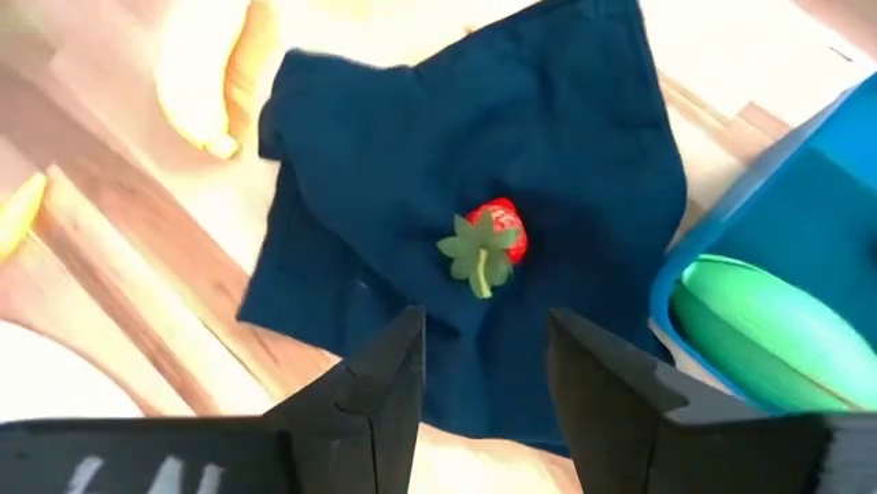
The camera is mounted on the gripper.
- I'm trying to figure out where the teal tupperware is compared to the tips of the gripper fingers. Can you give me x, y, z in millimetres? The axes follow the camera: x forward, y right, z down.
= 102, 157, -39
